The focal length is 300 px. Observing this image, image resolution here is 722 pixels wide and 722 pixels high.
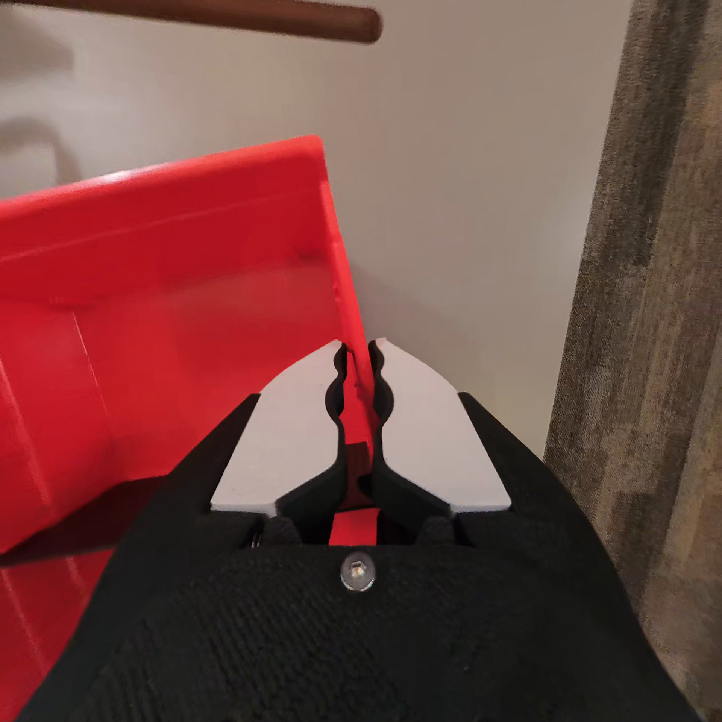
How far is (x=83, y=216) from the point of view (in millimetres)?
125

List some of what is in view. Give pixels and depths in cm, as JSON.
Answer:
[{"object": "red bin", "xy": [175, 293], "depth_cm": 21.2}]

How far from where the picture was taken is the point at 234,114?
0.20m

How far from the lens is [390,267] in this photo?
21.3 centimetres

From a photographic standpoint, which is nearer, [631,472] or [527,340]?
[527,340]

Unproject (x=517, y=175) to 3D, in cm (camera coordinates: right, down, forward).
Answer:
(10.6, -12.5, 20.4)

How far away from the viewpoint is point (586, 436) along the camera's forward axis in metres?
0.99

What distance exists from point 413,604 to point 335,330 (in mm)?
178

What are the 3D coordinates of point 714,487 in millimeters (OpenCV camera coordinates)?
(1183, 422, 1013)

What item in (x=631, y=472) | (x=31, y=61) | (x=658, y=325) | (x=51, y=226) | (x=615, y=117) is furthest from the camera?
(x=631, y=472)

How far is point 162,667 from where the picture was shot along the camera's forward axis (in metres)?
0.04

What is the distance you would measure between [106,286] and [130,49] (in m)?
0.15

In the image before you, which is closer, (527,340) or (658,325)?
(527,340)

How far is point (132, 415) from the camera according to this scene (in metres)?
0.22

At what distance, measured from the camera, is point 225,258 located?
18.9cm

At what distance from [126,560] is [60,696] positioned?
0.02 metres

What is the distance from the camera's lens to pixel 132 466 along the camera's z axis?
23.0 cm

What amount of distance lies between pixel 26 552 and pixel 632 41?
1.48 m
